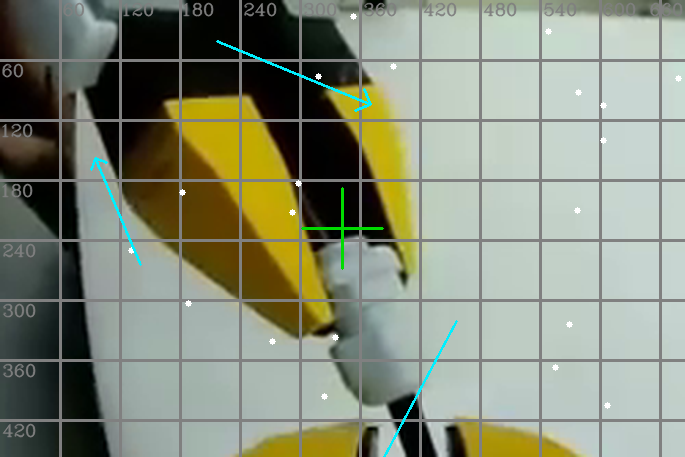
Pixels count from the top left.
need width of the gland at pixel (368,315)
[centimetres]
1.5 centimeters
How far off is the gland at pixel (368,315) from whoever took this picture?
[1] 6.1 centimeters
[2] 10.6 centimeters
2
